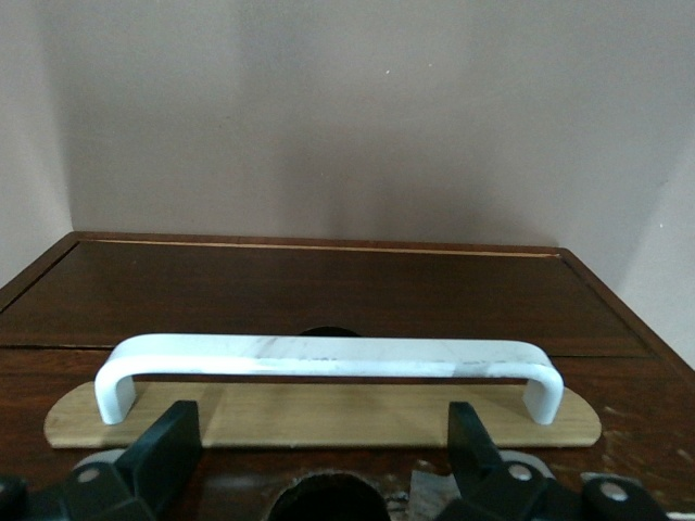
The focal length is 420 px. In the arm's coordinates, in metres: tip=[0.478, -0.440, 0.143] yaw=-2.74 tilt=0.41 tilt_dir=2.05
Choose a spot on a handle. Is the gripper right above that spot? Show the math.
Handle: pixel (158, 353)
Spot straight below the gripper: (324, 424)
Gap right in the image ~ -0.054 m
Gap up in the image ~ 0.041 m
Image right, in the arm's axes = (cos(yaw), sin(yaw)) = (cos(-2.74), sin(-2.74)) = (-0.920, -0.391)
Image up, in the arm's axes = (-sin(yaw), cos(yaw)) = (0.391, -0.920)
Move = gap right * image right + gap up * image up = -0.054 * (-0.920, -0.391) + 0.041 * (0.391, -0.920) = (0.066, -0.017) m
New position = tip + move = (0.478, -0.440) + (0.066, -0.017) = (0.544, -0.457) m
Distance to move = sqrt(0.066**2 + (-0.017)**2) = 0.068 m
Lined up (within 0.02 m)? 0.068 >= 0.02, so no
